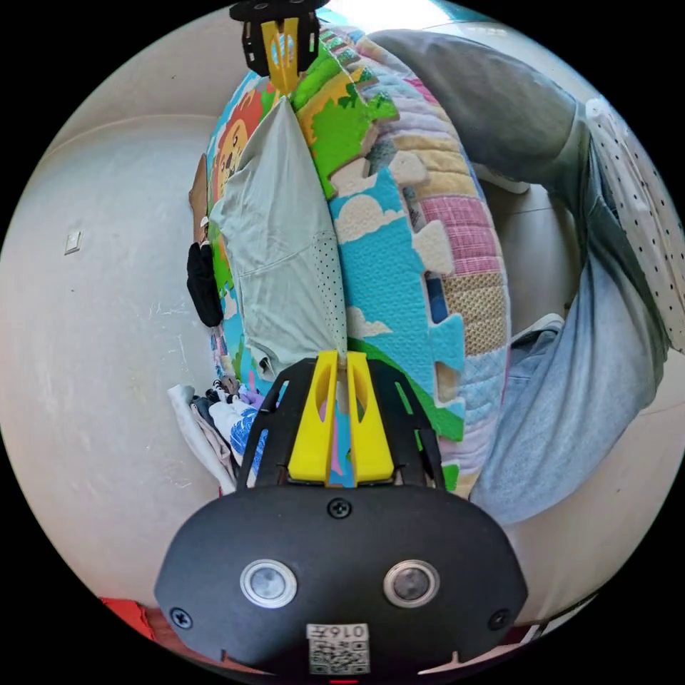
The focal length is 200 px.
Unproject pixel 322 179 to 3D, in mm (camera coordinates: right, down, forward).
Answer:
(-20, -153, 143)

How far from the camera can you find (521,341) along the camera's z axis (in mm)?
324

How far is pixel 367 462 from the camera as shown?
6.4cm

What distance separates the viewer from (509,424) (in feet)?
0.626

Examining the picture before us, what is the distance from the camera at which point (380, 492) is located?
48mm

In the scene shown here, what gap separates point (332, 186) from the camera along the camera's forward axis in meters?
0.140

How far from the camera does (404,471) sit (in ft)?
0.199

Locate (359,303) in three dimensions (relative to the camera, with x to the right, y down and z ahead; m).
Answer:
(0.013, -0.039, 0.169)

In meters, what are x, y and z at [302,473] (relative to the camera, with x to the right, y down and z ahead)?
(-0.014, 0.042, 0.060)

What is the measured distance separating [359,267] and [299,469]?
0.479ft

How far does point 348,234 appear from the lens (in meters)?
0.151

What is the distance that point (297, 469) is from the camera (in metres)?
0.061

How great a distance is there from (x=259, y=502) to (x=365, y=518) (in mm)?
30

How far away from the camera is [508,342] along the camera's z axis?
0.143 metres
